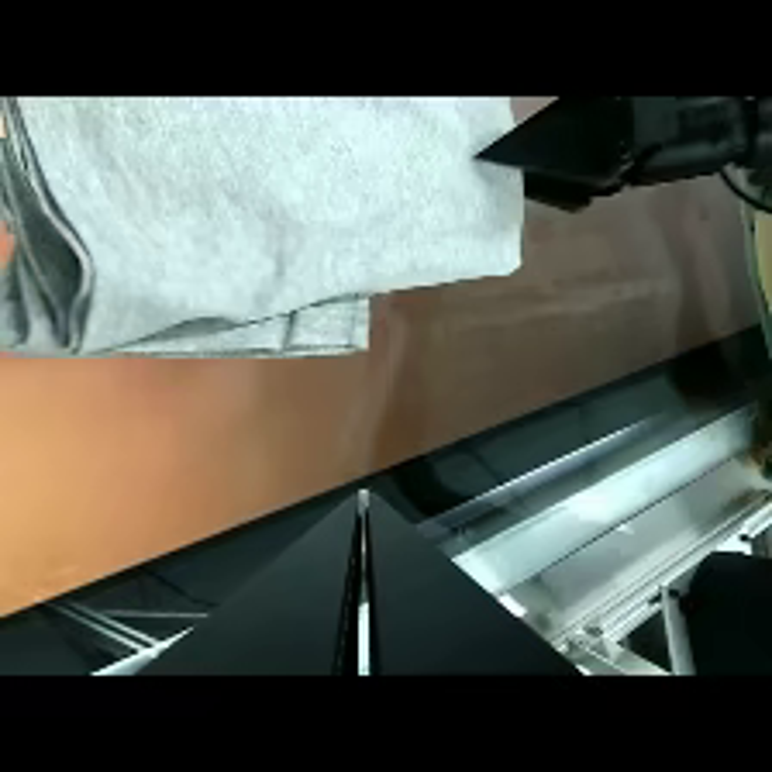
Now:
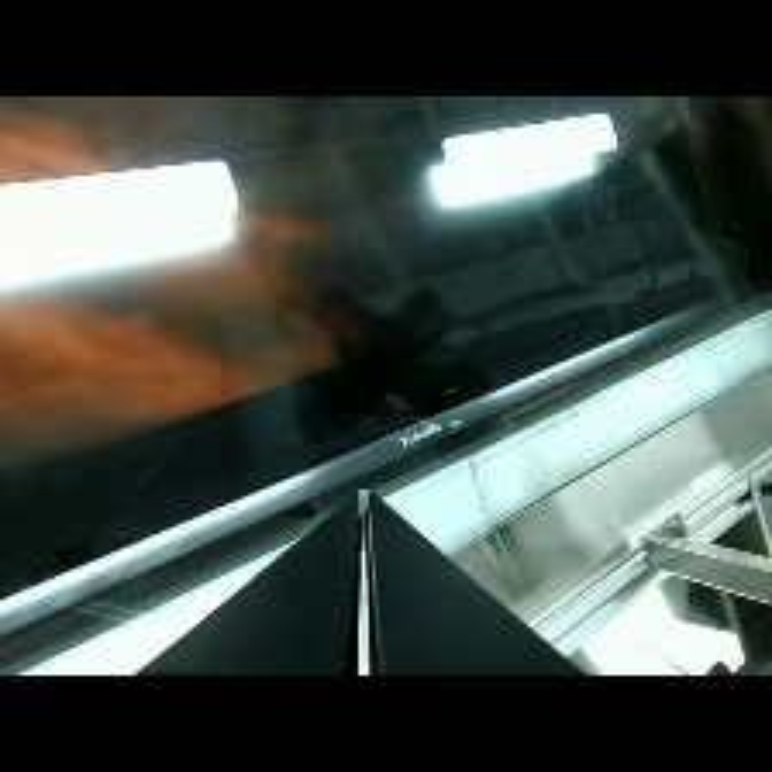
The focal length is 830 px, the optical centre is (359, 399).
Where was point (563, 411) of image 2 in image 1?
[514, 528]
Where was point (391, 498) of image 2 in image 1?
hidden
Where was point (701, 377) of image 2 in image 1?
[633, 493]
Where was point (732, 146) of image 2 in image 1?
[686, 284]
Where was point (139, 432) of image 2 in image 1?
[179, 552]
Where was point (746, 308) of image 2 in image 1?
[679, 428]
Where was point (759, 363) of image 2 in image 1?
[684, 478]
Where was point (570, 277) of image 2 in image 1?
[534, 407]
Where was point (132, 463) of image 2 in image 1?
[171, 577]
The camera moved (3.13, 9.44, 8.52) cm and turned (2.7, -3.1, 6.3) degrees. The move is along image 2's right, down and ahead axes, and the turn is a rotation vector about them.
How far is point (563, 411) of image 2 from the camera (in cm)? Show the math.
Same point in image 1: (514, 528)
Lens distortion: small
Corrected for the turn = (514, 528) rotated by (-2.7, 3.1, -6.3) degrees = (578, 549)
Parallax in y = 549 − 411 = 138 px
Pixels from centre = 549 − 399 = 150 px
Depth = (focal length × move down − pixels from centre × move ahead) / parallax = (830 × 9.44 − 150 × 8.52) / 138 = (7835.2 − 1278) / 138 = 6557.2 / 138 = 47.5 cm
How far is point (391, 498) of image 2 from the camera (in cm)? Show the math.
Same point in image 1: hidden, so can't triangulate
Estimated depth ≈ 39.1 cm
